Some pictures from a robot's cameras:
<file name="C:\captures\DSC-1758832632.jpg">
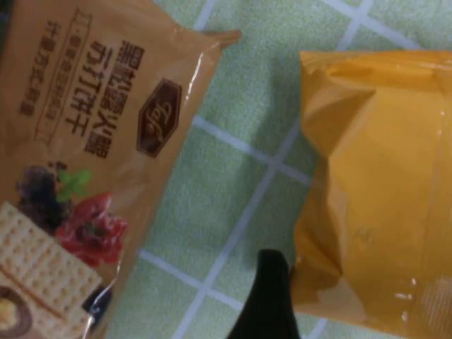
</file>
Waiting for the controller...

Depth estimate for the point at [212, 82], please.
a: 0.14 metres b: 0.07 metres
a

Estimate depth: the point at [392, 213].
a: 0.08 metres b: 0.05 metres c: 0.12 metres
c

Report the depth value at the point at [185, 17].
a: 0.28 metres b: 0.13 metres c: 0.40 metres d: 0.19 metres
b

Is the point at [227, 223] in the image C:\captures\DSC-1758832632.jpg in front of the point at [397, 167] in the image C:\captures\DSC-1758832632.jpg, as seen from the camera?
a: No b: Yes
a

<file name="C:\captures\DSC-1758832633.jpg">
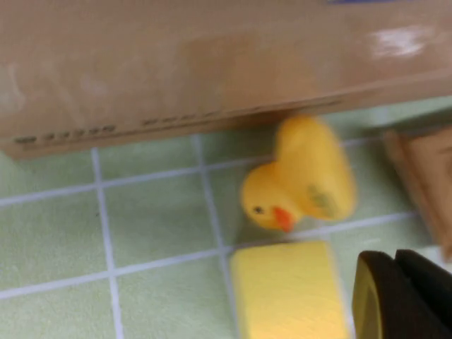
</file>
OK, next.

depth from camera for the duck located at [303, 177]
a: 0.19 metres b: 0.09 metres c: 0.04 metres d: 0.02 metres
a

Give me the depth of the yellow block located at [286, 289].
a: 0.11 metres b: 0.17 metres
b

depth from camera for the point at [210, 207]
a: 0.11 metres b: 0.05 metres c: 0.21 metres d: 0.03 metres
c

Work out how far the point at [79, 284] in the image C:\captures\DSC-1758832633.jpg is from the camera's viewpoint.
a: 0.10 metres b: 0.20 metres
b

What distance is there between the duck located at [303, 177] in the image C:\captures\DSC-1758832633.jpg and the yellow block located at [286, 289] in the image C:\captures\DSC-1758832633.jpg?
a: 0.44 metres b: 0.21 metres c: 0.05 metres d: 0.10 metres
c

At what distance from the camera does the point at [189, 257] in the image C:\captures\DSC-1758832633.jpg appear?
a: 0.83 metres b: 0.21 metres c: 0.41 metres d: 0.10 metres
b

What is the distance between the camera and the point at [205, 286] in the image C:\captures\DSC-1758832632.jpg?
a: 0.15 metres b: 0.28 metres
a

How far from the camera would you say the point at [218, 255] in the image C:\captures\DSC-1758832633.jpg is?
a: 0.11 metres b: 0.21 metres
b

